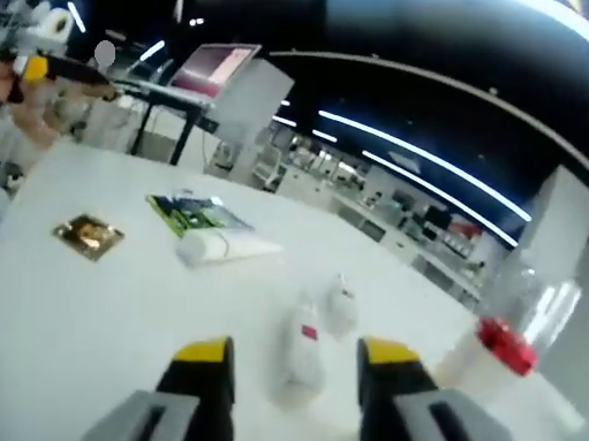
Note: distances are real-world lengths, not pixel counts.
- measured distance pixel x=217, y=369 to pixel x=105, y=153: 0.5 m.
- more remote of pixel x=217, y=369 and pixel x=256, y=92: Pixel x=256, y=92.
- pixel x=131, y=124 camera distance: 1.3 m.
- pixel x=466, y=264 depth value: 4.1 m.
